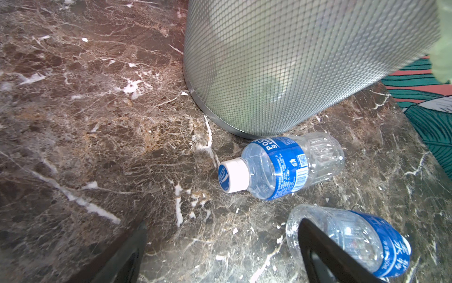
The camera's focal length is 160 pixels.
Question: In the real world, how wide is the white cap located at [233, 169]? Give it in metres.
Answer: 0.033 metres

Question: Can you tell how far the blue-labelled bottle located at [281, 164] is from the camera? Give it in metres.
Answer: 0.156 metres

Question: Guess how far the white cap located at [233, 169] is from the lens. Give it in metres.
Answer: 0.153 metres

